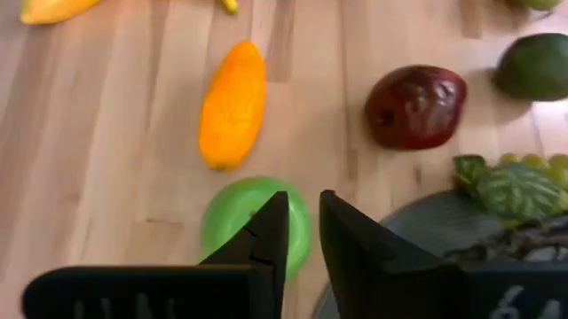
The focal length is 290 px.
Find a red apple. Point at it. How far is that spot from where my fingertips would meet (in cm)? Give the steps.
Where the fingertips would meet: pixel (310, 205), depth ≈ 10.9 cm
Red apple: pixel (417, 97), depth ≈ 22.3 cm
Forward = object depth − fingertip depth = 22.3 − 10.9 = 11.4 cm
Right of the fingertips ≈ 9.4 cm
Down from the fingertips ≈ -6.4 cm
Straight-line distance = √(forward² + right² + down²) = √(11.4² + 9.4² + (-6.4)²) = 16.1 cm
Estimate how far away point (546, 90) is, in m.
0.274
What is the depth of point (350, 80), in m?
0.297
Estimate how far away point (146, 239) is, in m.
0.240
